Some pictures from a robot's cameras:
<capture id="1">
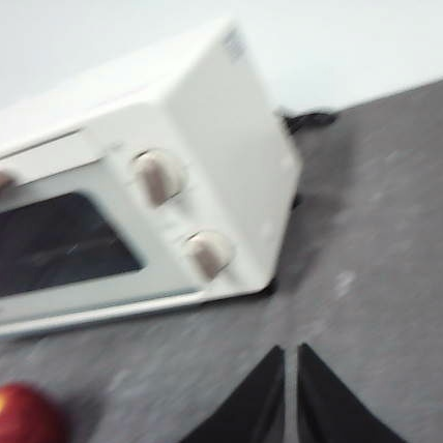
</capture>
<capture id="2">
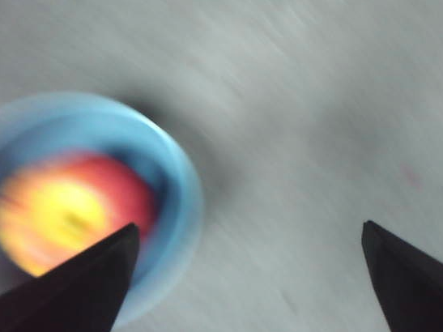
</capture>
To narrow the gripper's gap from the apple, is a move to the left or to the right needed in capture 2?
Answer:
left
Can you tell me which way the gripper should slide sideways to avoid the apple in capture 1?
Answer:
right
